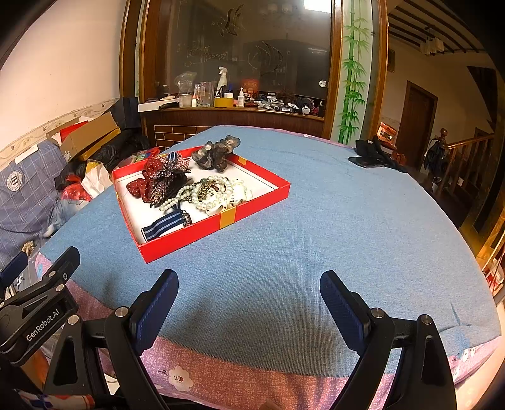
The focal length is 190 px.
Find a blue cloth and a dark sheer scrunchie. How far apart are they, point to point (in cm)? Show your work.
Blue cloth: pixel (316, 237), depth ≈ 26.6 cm
Dark sheer scrunchie: pixel (218, 153), depth ≈ 36.7 cm
Offset in the image plane ≈ 22.1 cm
Depth offset = 36.7 - 26.6 = 10.1 cm
Straight-line distance = √(offset in the image plane² + depth offset²) = √(22.1² + 10.1²) = 24.3 cm
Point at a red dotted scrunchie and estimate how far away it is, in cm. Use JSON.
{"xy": [140, 186], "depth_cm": 29.1}
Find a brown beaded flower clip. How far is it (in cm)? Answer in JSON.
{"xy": [161, 183], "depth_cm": 29.1}
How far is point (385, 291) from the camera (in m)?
0.186
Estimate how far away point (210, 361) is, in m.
0.128
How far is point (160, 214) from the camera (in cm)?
28.1
